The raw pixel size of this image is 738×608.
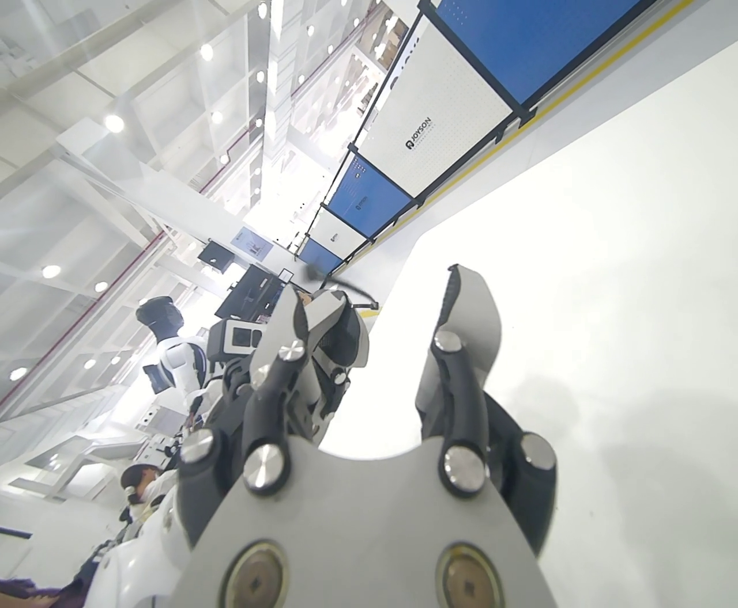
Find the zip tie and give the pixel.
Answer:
(352, 287)

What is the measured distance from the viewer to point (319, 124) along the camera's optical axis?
7.164 meters

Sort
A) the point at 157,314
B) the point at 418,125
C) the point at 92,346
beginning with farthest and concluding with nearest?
the point at 92,346
the point at 418,125
the point at 157,314

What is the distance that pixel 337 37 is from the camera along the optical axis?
6.954 metres

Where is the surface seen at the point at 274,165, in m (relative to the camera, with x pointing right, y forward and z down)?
(-2.771, 7.272, -3.508)

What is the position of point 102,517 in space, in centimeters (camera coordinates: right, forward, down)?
(-483.1, 446.7, 405.8)

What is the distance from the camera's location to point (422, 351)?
1.341 feet

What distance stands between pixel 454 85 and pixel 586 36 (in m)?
0.797

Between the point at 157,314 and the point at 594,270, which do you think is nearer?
the point at 594,270

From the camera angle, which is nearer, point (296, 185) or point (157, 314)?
point (157, 314)

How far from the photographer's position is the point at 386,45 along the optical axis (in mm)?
6918

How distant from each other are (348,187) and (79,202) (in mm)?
6197

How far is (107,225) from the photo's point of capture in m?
5.970

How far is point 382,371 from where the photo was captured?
1.562ft

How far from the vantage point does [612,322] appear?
21.2 centimetres

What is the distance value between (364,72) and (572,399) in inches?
358.17

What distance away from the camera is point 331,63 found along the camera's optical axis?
690.7 centimetres

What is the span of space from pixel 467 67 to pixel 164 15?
6.350 metres
